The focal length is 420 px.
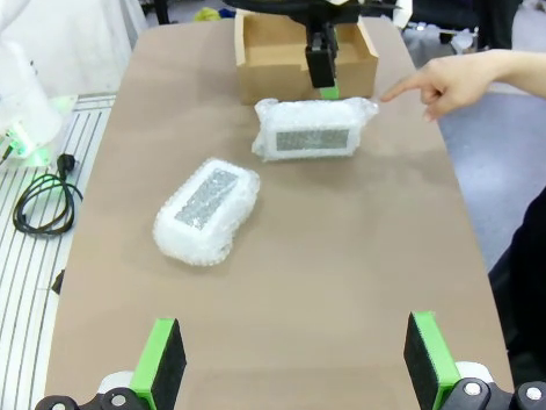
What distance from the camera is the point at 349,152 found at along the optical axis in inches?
25.85

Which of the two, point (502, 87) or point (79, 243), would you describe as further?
point (502, 87)

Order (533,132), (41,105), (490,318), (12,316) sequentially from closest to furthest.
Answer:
1. (490,318)
2. (12,316)
3. (41,105)
4. (533,132)

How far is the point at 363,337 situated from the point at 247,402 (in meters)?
0.160

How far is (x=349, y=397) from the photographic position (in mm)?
450

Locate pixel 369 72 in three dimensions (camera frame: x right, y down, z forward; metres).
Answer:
(0.166, -0.230, 0.700)

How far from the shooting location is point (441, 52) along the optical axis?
7.590ft

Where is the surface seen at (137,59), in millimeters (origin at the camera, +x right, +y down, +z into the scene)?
(-293, -310, 843)

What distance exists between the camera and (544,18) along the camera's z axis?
9.021 ft

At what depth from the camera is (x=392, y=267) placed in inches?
21.50

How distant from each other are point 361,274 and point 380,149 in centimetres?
23.0

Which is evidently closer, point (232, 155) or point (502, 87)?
point (232, 155)

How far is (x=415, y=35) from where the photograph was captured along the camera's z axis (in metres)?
2.437

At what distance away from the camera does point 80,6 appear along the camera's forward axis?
5.334 ft

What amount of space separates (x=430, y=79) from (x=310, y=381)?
1.388 ft

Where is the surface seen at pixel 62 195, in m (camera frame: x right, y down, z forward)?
(-0.435, -0.019, 0.801)

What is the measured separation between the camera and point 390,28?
0.892 meters

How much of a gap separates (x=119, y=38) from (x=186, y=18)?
0.715 meters

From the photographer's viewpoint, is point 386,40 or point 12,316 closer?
point 12,316

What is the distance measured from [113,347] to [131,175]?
0.281 m

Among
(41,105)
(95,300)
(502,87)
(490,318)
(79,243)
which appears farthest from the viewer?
(502,87)

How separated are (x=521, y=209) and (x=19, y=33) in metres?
2.494

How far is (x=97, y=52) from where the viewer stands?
183.7 cm
